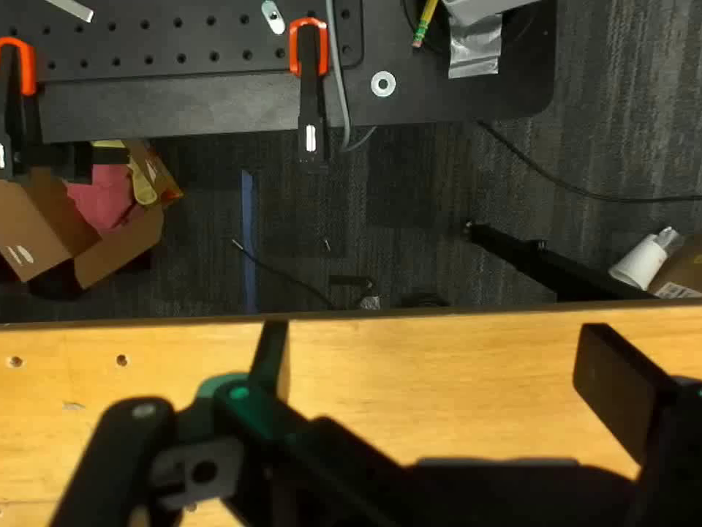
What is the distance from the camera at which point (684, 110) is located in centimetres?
124.5

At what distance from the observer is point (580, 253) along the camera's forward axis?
4.333ft

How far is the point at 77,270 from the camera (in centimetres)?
108.2

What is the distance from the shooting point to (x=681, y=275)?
1.19 metres

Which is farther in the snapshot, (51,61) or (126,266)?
(126,266)

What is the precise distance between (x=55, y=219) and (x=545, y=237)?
110.6cm

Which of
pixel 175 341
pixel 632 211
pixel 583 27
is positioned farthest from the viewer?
pixel 632 211

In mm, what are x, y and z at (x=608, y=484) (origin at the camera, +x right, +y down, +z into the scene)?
(43, 37, 92)

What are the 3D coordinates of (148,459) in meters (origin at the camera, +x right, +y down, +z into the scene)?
(-0.036, 0.034, 0.093)

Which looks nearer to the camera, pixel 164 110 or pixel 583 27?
pixel 164 110

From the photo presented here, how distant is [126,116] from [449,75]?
0.27m

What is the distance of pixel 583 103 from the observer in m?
1.24

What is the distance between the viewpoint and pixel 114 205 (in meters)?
1.17

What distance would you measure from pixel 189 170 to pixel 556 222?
890 mm

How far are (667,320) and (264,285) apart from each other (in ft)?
3.45

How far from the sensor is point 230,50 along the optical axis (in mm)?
424

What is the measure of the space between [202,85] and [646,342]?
0.39m

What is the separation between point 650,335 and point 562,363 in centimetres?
6.3

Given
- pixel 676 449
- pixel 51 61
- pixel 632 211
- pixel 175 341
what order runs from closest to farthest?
pixel 676 449 < pixel 175 341 < pixel 51 61 < pixel 632 211

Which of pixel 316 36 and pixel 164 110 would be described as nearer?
pixel 316 36

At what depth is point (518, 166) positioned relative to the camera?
4.184 ft

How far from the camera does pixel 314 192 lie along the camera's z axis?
129.1 centimetres

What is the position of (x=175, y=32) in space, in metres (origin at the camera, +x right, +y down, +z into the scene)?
(-0.138, -0.182, 0.420)
